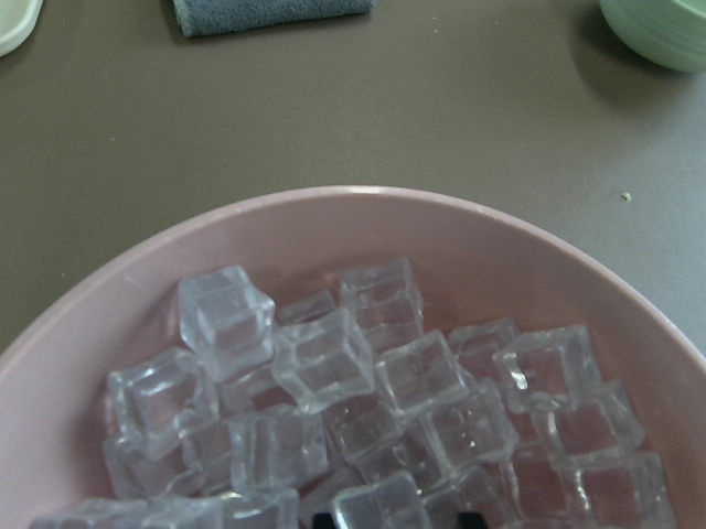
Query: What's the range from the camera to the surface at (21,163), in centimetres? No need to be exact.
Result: The depth is 25 cm.
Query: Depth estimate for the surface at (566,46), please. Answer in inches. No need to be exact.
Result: I'd estimate 14 in.
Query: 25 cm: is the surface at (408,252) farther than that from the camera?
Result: Nope
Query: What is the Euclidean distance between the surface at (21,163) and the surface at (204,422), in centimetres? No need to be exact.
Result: It comes to 18 cm.
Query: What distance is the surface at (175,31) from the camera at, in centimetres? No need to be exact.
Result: Roughly 30 cm from the viewpoint.
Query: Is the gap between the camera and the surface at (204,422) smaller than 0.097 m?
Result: Nope
